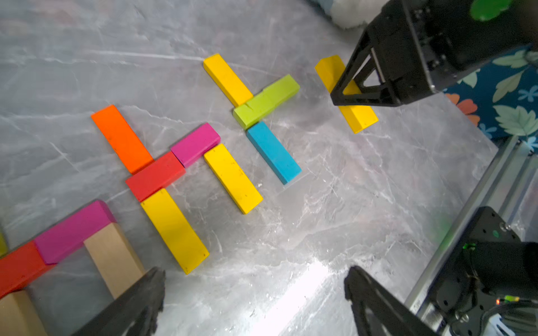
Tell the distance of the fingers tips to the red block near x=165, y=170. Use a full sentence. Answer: The Euclidean distance from the gripper fingertips to the red block near x=165, y=170 is 18.3 centimetres.
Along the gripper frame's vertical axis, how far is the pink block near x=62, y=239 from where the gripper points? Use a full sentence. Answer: The up/down move of the end effector in its own frame that lines it up with the pink block near x=62, y=239 is 5.7 centimetres down.
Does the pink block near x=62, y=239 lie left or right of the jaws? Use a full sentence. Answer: In the photo, the pink block near x=62, y=239 is found to the left of the gripper.
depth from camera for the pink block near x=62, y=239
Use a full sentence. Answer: Along the camera's viewing axis, the pink block near x=62, y=239 is 18.9 centimetres out.
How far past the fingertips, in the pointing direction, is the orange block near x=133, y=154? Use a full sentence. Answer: In the gripper's forward direction, the gap from the tips to the orange block near x=133, y=154 measures 15.0 centimetres.
